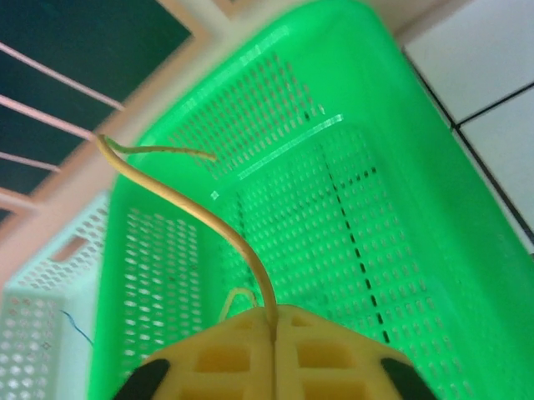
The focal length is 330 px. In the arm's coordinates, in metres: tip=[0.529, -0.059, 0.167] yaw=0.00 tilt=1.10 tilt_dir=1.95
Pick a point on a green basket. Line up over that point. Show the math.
Green basket: at (417, 125)
Spot straight below the gripper: (417, 355)
Gap right in the image ~ 0.045 m
Gap up in the image ~ 0.087 m
Image right, in the arm's axes = (cos(yaw), sin(yaw)) = (cos(0.00), sin(0.00)) = (1.000, 0.000)
Image up, in the arm's axes = (-sin(yaw), cos(yaw)) = (0.000, 1.000)
Move = gap right * image right + gap up * image up = 0.045 * (1.000, 0.000) + 0.087 * (0.000, 1.000) = (0.045, 0.087) m
Goal = tip + move = (0.529, -0.059) + (0.045, 0.087) = (0.574, 0.028) m
Distance to move = sqrt(0.045**2 + 0.087**2) = 0.098 m
Lined up before the move (within 0.02 m)? 0.098 >= 0.02, so no
